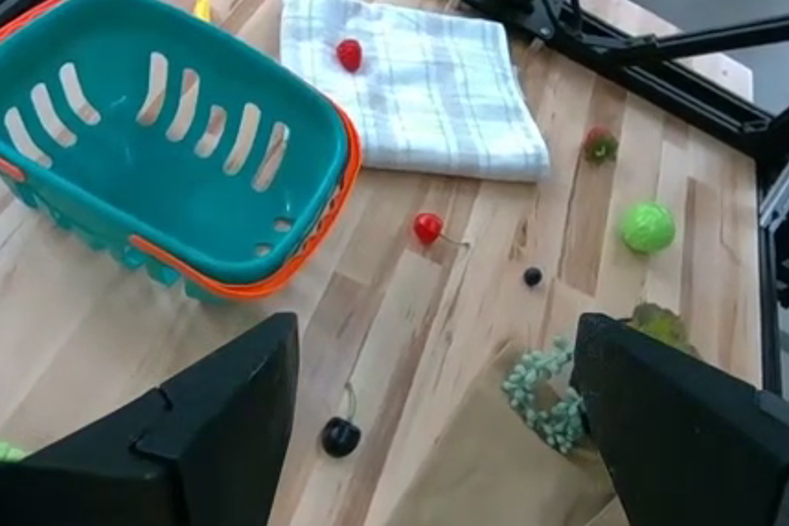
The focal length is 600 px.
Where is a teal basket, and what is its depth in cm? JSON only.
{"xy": [173, 142], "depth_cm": 47.3}
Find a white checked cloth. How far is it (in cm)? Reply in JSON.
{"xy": [431, 98], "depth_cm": 56.4}
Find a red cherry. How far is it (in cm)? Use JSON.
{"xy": [348, 52], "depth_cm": 54.8}
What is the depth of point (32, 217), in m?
0.411
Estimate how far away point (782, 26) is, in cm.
61.6
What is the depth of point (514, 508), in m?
0.417
